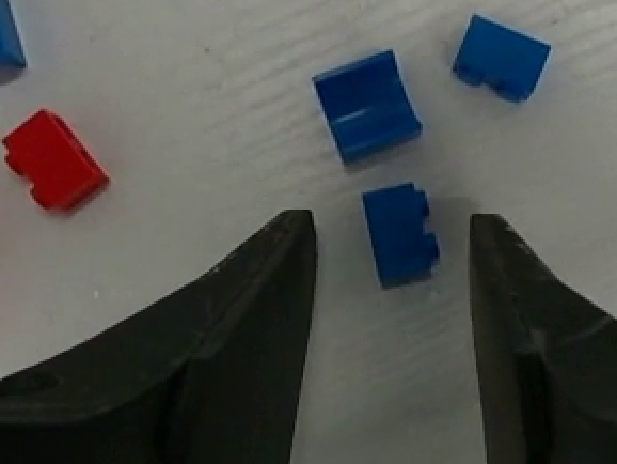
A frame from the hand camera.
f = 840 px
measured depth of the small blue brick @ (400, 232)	15.1 centimetres
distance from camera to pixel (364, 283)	15.7 centimetres
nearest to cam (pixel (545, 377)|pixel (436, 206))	pixel (545, 377)
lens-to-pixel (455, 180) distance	15.6 centimetres
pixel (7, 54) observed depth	15.9 centimetres
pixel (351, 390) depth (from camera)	15.6 centimetres
